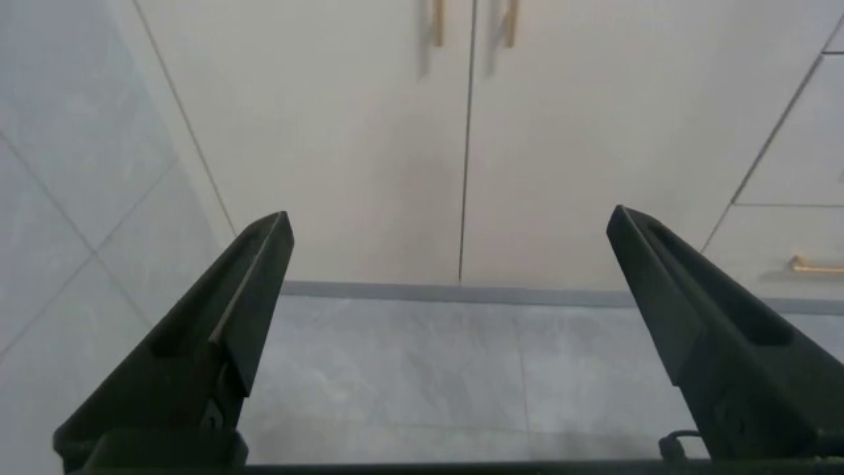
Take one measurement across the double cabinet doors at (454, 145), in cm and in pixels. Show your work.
Physical size: about 79.4 cm
Edge pixels: (198, 145), (761, 145)
Apparent size = 761 - 198 = 563 px
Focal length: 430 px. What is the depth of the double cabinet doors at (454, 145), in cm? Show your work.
Distance from the camera = focal length * physical size / apparent size = 430 * 79.4 / 563 = 60.6 cm
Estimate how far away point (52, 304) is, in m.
0.441
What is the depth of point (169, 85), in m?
0.563
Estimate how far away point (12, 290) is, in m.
0.399
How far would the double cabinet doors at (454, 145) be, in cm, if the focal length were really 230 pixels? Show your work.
Distance from the camera = focal length * physical size / apparent size = 230 * 79.4 / 563 = 32.4 cm
